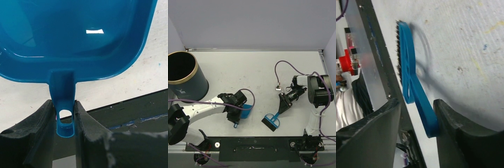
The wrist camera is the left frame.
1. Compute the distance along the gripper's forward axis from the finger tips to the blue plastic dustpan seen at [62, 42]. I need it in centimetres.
3.7
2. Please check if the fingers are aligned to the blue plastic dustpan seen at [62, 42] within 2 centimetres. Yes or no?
no
